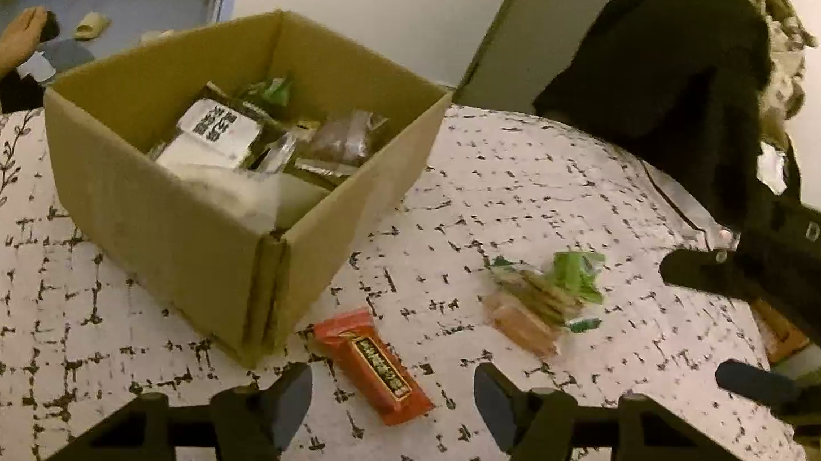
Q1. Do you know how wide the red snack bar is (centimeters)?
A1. 2.4 cm.

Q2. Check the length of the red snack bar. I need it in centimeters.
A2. 6.4 cm.

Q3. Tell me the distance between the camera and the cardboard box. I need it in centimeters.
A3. 13.8 cm.

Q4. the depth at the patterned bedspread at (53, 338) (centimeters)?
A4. 15.6 cm.

